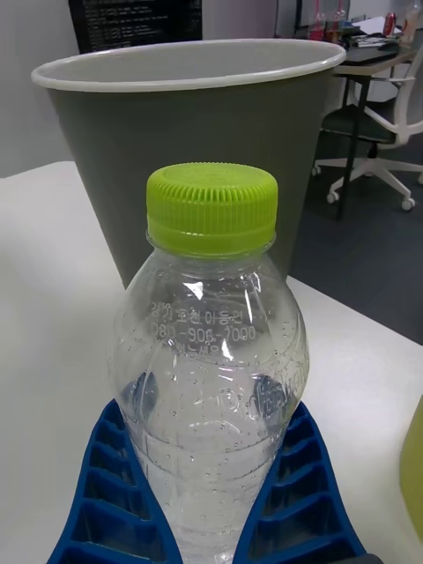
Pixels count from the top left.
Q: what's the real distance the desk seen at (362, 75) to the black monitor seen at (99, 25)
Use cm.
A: 107.4
